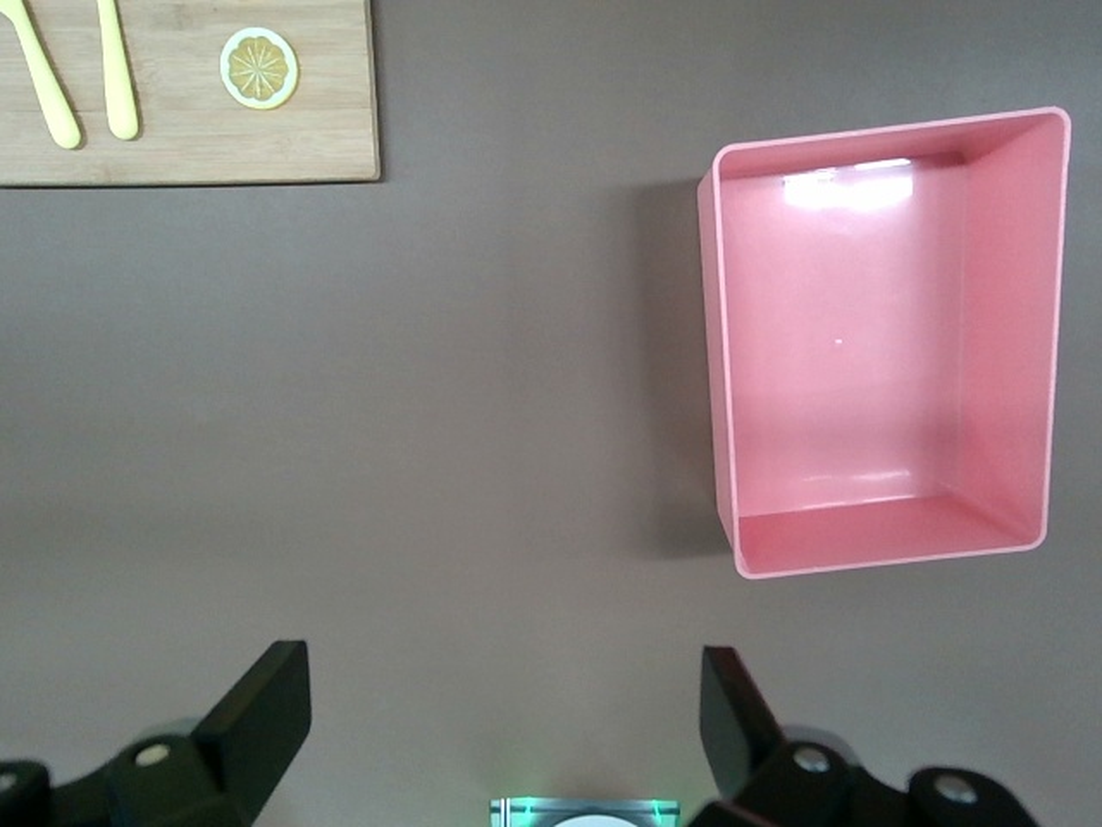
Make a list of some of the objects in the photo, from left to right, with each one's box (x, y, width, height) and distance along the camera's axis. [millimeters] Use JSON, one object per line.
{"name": "wooden cutting board", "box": [0, 0, 379, 186], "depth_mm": 530}
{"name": "yellow knife", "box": [96, 0, 43, 140], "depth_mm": 521}
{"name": "lemon slice", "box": [220, 28, 80, 82], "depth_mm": 519}
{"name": "pink plastic bin", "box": [699, 109, 372, 468], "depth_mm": 567}

